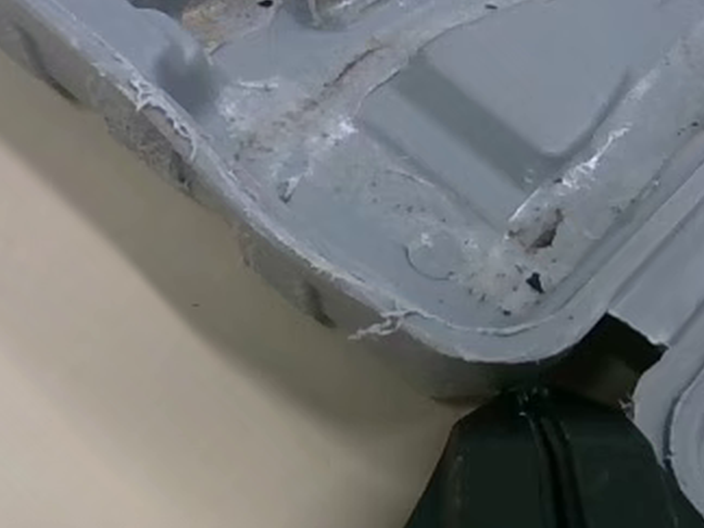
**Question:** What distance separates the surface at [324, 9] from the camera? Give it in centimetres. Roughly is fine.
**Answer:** 13cm

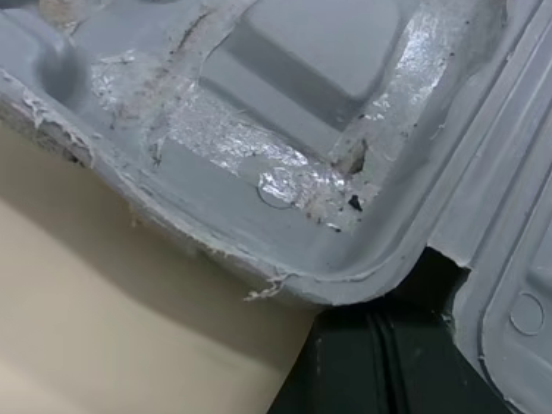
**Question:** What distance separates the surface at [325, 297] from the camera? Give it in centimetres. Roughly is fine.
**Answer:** 8cm

